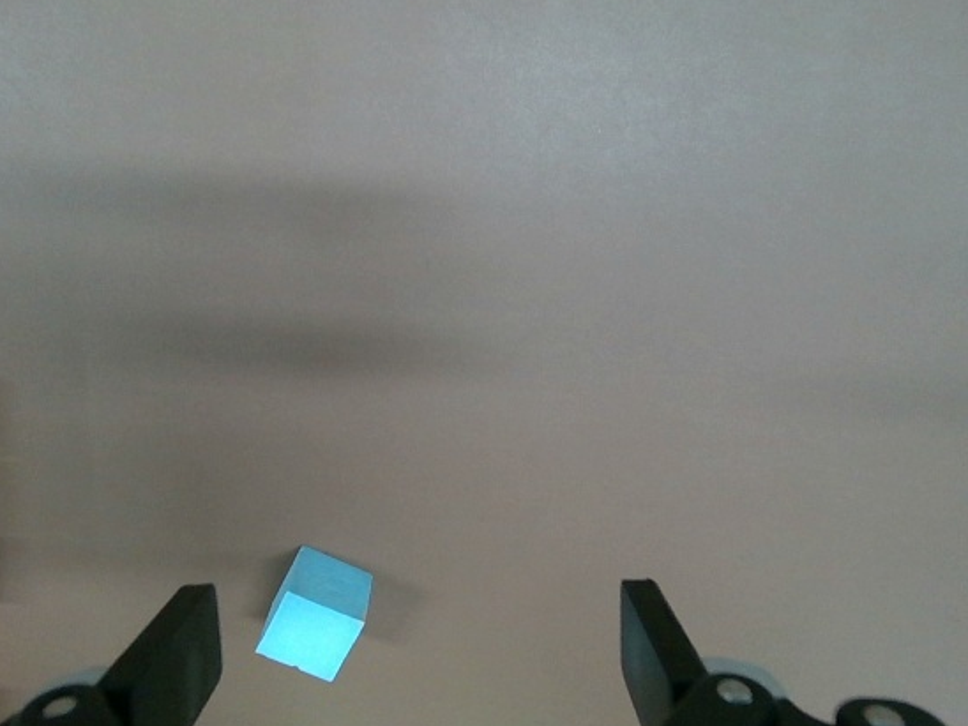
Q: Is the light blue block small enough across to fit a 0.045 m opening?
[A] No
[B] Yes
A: [A]
